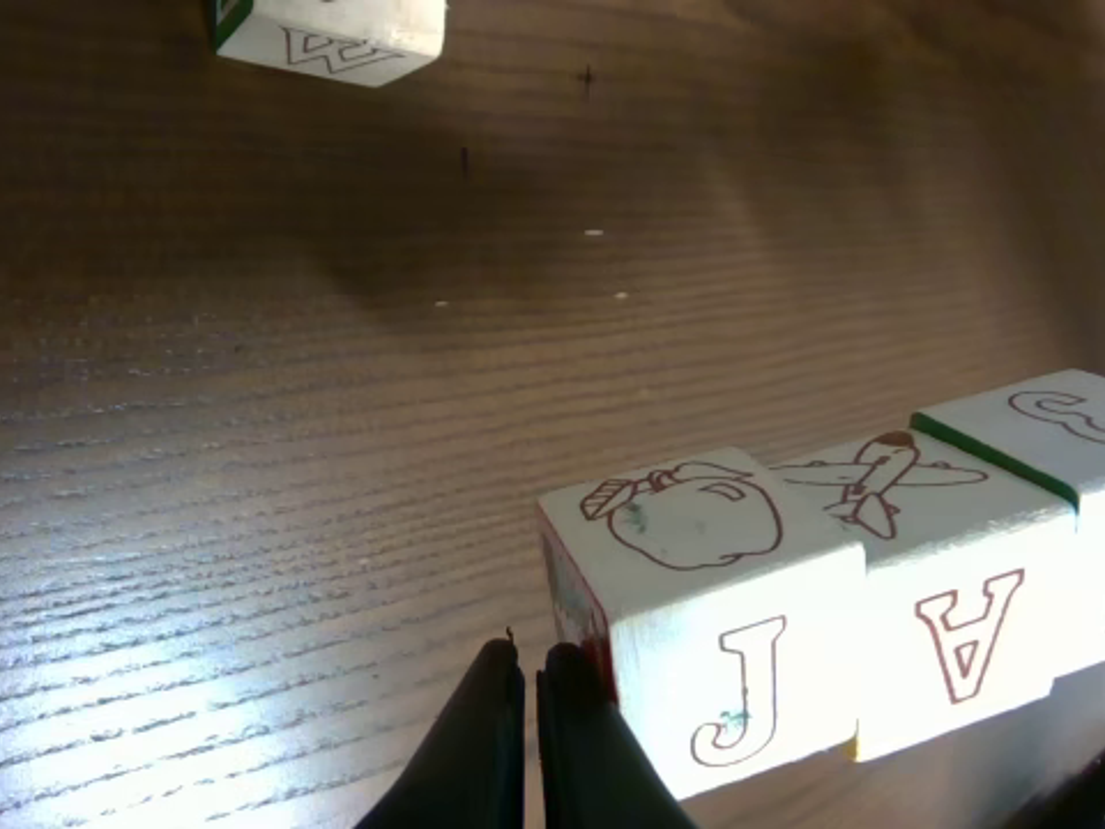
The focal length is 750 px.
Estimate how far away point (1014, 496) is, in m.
0.091
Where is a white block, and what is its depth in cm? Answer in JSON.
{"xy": [357, 42], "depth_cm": 11.6}
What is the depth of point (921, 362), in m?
0.272
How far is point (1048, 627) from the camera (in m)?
0.093
